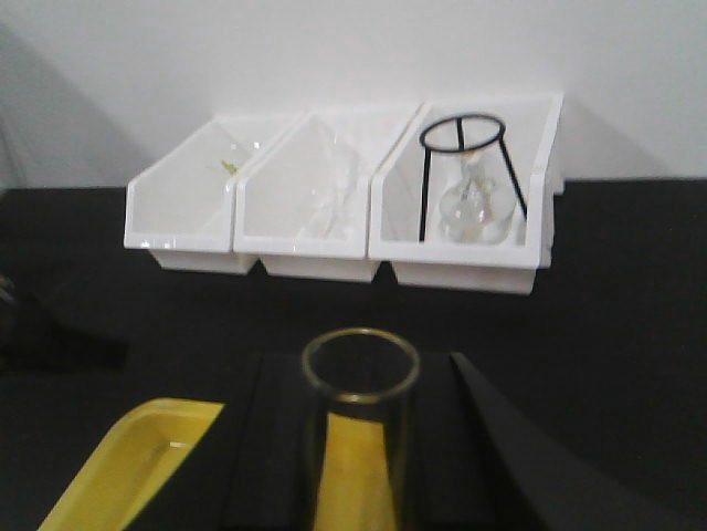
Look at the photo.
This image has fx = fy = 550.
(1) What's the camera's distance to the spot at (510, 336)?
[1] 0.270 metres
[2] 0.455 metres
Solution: 2
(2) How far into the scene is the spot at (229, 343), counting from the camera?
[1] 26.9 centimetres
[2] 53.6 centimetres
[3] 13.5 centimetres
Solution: 2
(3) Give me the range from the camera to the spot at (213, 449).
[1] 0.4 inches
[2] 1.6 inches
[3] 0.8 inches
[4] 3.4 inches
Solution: 4
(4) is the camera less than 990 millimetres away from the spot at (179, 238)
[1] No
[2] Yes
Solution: 2
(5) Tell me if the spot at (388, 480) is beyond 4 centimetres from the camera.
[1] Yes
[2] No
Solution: 1
